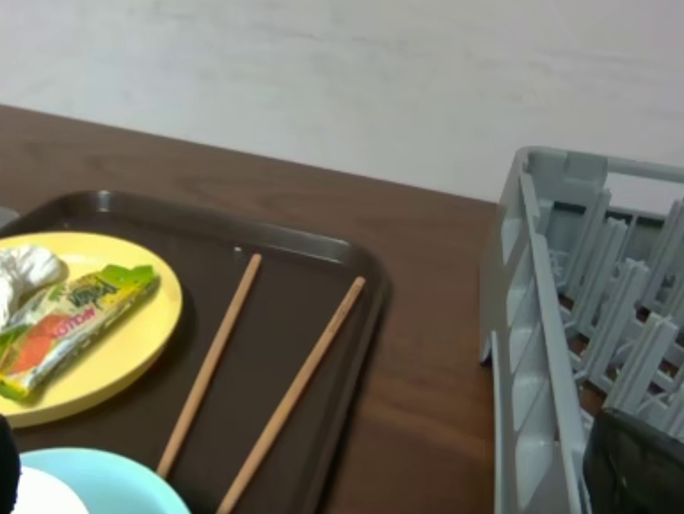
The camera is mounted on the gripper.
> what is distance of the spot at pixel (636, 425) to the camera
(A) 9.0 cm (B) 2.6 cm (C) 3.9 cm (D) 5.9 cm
(A) 9.0 cm
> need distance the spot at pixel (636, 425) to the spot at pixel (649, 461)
0.7 cm
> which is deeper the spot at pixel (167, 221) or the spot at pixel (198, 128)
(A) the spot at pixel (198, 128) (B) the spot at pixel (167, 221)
(A) the spot at pixel (198, 128)
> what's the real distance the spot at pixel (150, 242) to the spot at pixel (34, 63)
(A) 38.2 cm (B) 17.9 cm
(A) 38.2 cm
